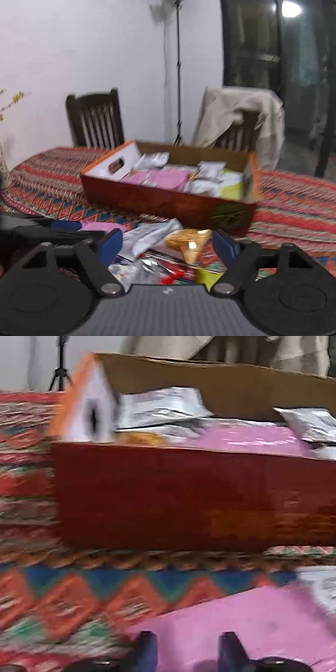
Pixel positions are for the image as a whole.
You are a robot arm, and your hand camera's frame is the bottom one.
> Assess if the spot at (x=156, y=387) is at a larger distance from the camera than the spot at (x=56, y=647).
yes
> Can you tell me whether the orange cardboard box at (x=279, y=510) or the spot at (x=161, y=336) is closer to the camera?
orange cardboard box at (x=279, y=510)
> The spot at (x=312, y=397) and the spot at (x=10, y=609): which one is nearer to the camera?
spot at (x=10, y=609)
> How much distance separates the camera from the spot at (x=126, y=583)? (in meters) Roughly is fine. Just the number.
0.23
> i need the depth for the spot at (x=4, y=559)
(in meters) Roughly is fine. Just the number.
0.24
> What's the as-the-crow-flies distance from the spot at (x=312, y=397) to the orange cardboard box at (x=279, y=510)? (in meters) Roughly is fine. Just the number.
0.25
